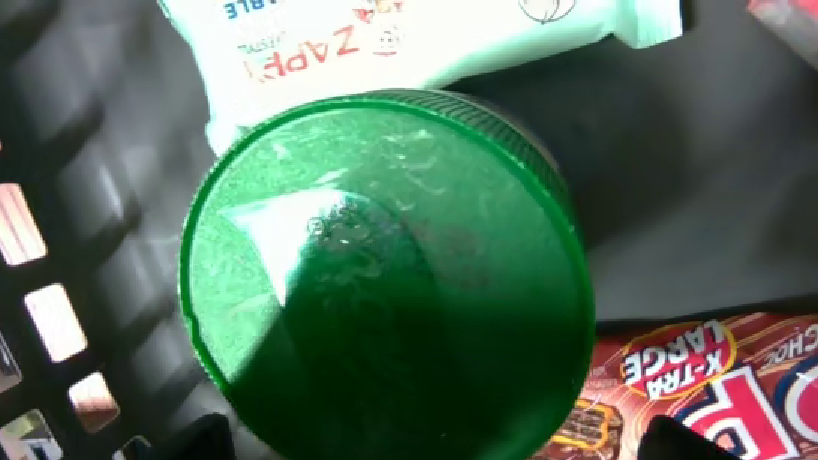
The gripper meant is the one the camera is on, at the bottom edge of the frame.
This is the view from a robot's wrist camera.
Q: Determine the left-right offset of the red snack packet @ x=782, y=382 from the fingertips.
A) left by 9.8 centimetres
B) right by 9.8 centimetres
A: B)
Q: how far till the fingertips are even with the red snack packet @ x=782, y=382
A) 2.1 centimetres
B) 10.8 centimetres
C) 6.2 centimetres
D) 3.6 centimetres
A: D)
